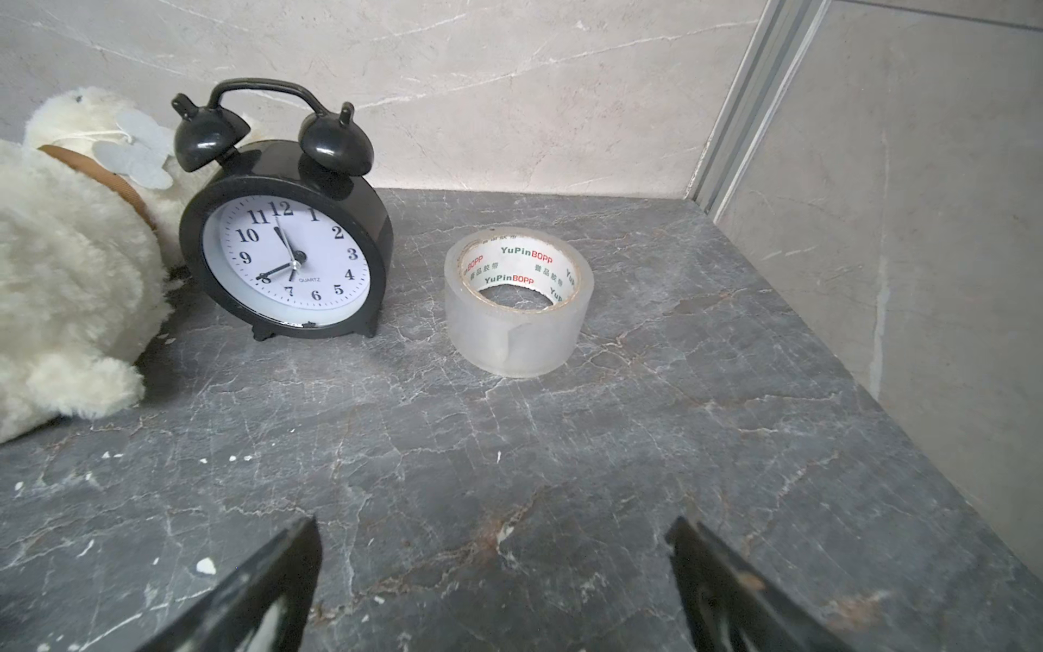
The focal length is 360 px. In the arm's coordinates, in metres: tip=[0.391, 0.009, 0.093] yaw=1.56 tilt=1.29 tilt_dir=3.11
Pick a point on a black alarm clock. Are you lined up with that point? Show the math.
Black alarm clock: at (288, 255)
Going straight down, the gripper lands at: (488, 616)
Gap right in the picture ≈ -0.125 m
Gap up in the picture ≈ 0.144 m
Picture right, in the arm's axes = (cos(yaw), sin(yaw)) = (cos(1.56), sin(1.56)) = (0.011, 1.000)
Picture up, in the arm's axes = (-sin(yaw), cos(yaw)) = (-1.000, 0.011)
Move = gap right × picture right + gap up × picture up = -0.125 × (0.011, 1.000) + 0.144 × (-1.000, 0.011) = (-0.145, -0.123) m
Target = tip + move = (0.391, 0.009) + (-0.145, -0.123) = (0.246, -0.114) m
Length of the move = √((-0.145)² + (-0.123)²) = 0.190 m
Lined up (within 0.02 m)? 0.190 ≥ 0.02, so no
